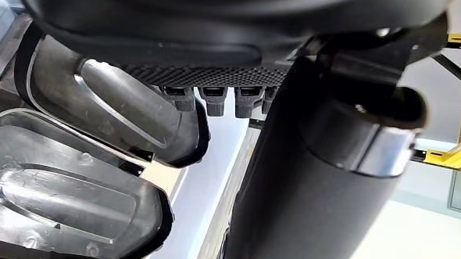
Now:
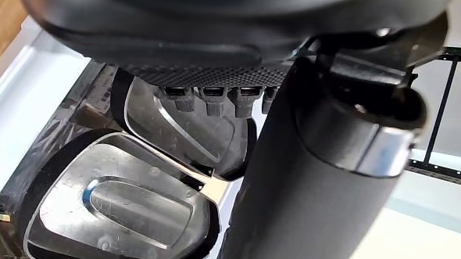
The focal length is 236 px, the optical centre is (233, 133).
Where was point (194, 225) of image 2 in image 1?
[144, 216]
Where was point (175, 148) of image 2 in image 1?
[108, 132]
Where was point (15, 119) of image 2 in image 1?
out of view
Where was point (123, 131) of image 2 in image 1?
[37, 111]
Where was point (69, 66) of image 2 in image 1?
out of view
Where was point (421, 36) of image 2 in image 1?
on the gripper
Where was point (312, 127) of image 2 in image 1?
on the gripper
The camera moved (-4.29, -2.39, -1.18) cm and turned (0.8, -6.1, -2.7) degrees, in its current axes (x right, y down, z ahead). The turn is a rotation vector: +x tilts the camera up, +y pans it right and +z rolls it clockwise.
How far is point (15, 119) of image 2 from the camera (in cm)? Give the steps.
In image 1: out of view, so can't triangulate
Depth ≈ 16.9 cm
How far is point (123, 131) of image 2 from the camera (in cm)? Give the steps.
In image 1: (37, 111)
Lens distortion: small
Without the rotation = (37, 111) rotated by (-0.8, 6.1, 2.7) degrees = (77, 108)
Disparity in x = 77 − 123 = -46 px
Pixels from centre = 77 − 233 = -156 px
Depth = (focal length × move right − pixels from centre × move ahead) / disparity = (236 × (-4.29) − (-156) × (-1.18)) / (-46) = (-1012.44 − 184.08) / (-46) = -1196.52 / (-46) = 26.0 cm
